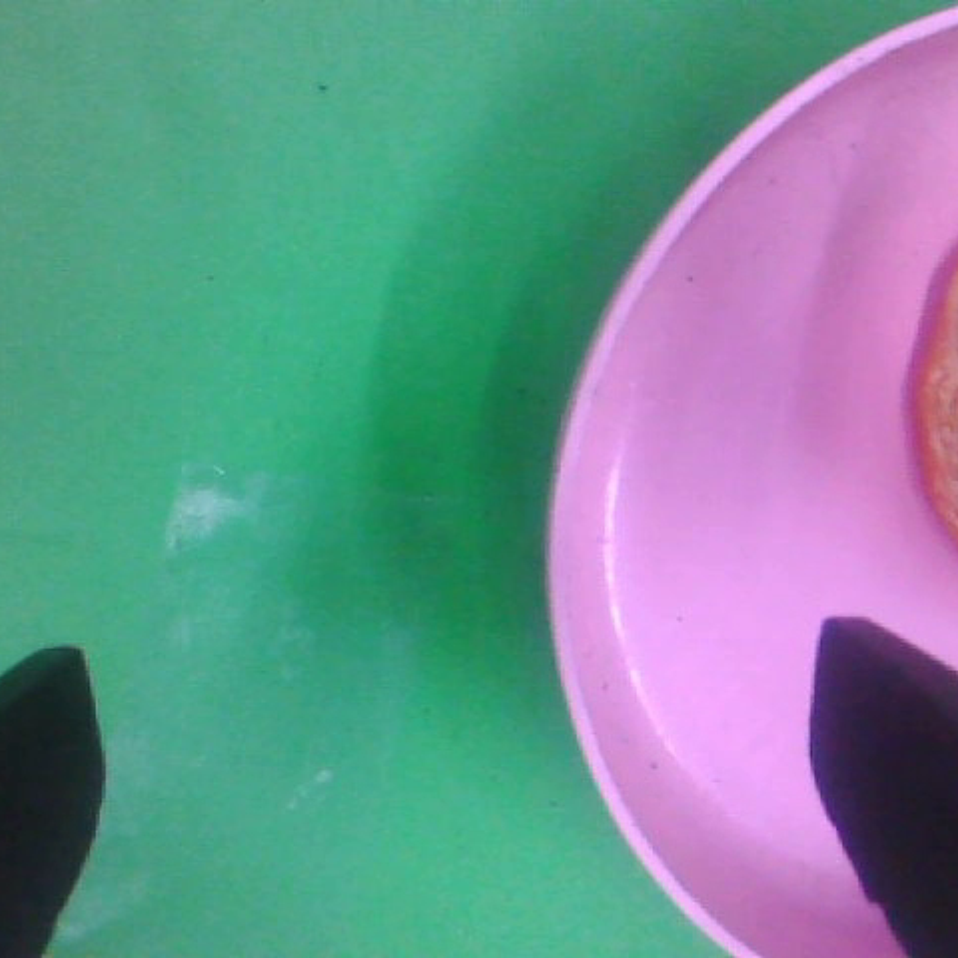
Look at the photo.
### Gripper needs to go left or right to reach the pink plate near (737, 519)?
From what I can see, right.

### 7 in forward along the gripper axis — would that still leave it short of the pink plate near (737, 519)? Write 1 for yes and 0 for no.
0

